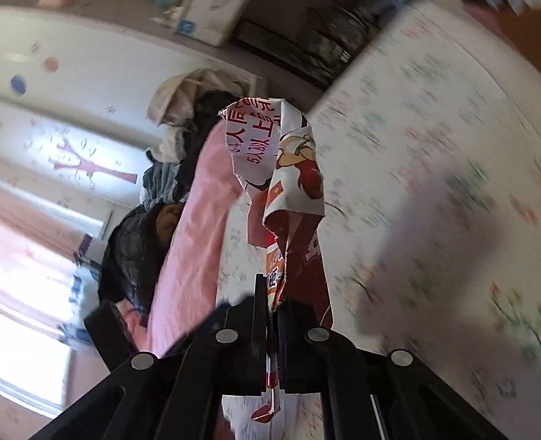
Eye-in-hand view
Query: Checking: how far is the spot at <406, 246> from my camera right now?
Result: approximately 17.1 cm
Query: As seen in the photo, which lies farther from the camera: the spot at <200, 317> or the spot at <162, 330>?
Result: the spot at <162, 330>
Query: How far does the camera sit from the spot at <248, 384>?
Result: approximately 6.7 cm
